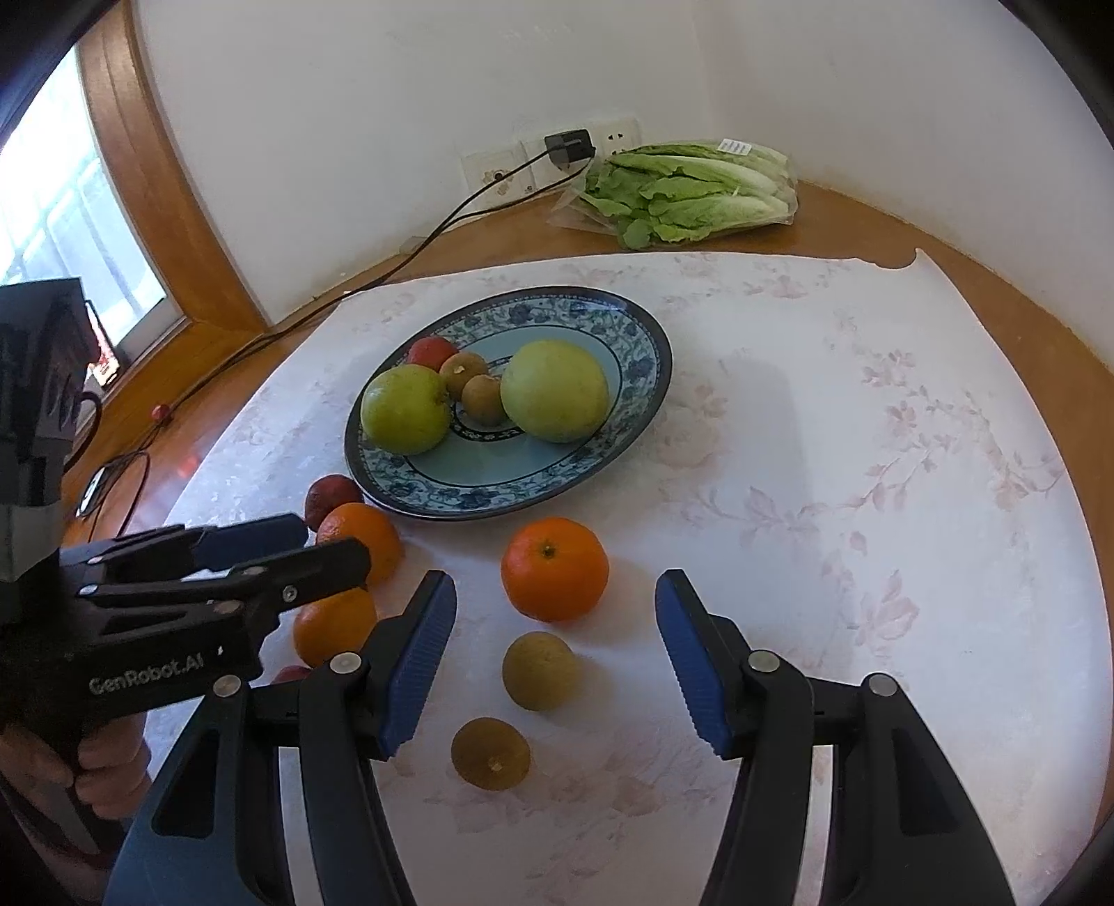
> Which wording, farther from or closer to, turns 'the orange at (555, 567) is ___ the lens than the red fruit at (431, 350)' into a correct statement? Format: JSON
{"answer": "closer to"}
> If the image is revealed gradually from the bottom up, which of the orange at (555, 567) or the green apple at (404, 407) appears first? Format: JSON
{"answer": "the orange"}
